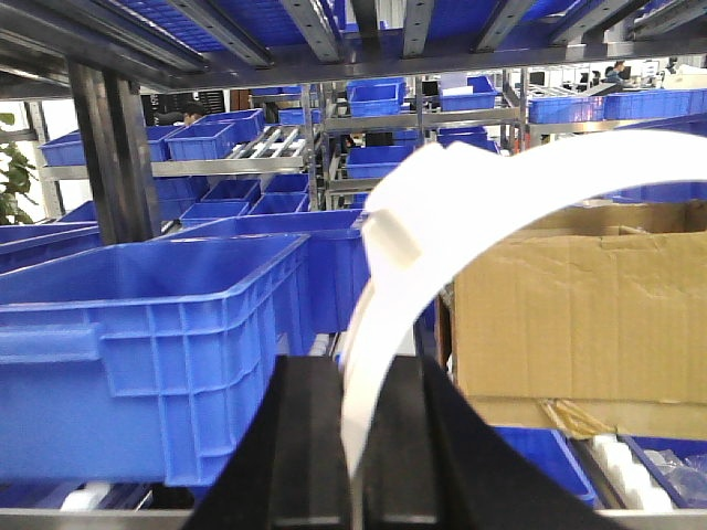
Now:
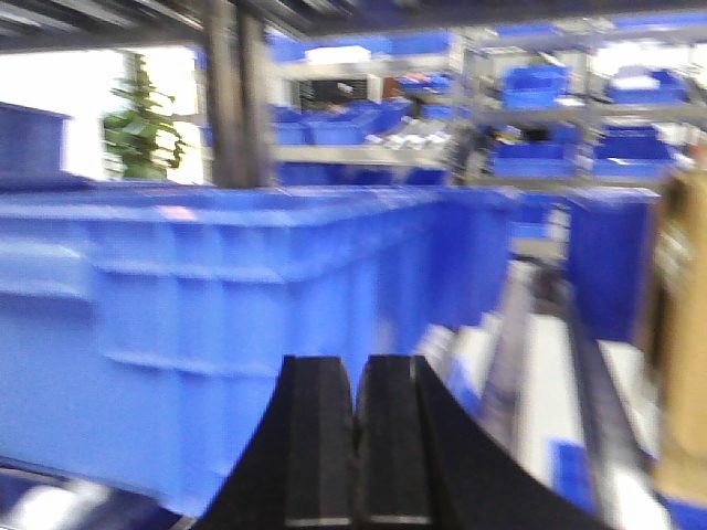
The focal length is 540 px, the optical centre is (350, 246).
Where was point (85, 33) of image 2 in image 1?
out of view
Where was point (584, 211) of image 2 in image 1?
hidden
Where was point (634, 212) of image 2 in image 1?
hidden
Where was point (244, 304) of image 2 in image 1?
[202, 347]
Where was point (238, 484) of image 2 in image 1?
on the gripper
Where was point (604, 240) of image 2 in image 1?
hidden
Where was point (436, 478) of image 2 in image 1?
on the gripper
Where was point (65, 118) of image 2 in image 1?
out of view
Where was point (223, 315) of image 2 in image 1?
[189, 355]
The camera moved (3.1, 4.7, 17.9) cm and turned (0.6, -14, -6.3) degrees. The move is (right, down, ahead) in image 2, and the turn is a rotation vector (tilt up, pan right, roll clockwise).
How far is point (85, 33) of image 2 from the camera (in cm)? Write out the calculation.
In image 1: out of view, so can't triangulate
Depth by eye ~ 107.9 cm
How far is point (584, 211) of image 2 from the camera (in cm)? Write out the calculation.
In image 1: hidden, so can't triangulate
Depth by eye ~ 65.8 cm
